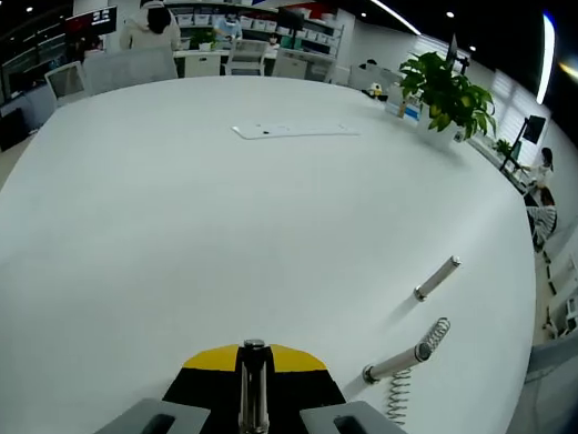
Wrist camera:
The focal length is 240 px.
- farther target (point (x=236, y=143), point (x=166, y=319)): Point (x=236, y=143).
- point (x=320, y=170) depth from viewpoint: 13.2 inches.
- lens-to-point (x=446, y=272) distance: 6.9 inches.
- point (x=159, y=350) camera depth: 4.7 inches.
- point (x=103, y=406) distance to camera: 3.0 inches.
